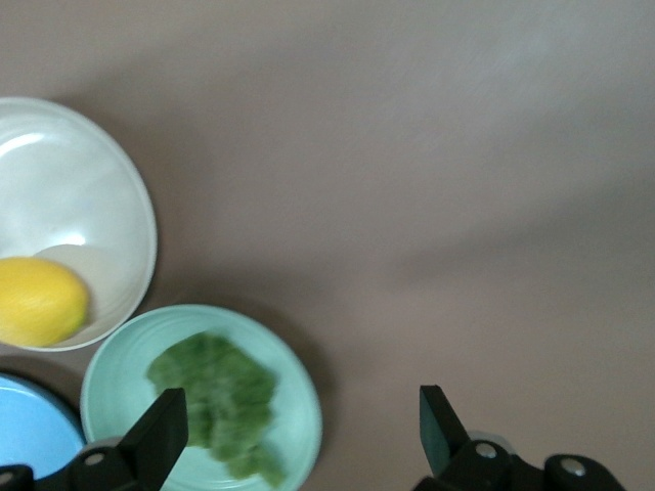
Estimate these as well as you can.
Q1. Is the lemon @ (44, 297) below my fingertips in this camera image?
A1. no

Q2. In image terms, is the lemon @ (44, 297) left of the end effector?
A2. yes

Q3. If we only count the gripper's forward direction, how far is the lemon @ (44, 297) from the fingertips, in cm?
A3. around 13.0cm

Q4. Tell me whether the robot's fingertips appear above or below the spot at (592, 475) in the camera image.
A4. above

